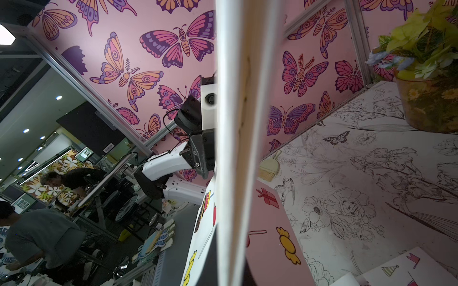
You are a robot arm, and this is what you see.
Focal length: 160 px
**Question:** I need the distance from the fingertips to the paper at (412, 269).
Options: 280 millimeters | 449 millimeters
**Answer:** 449 millimeters

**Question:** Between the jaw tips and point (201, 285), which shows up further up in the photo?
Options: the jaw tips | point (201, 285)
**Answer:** the jaw tips

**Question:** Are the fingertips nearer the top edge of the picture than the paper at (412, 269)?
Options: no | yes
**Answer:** yes

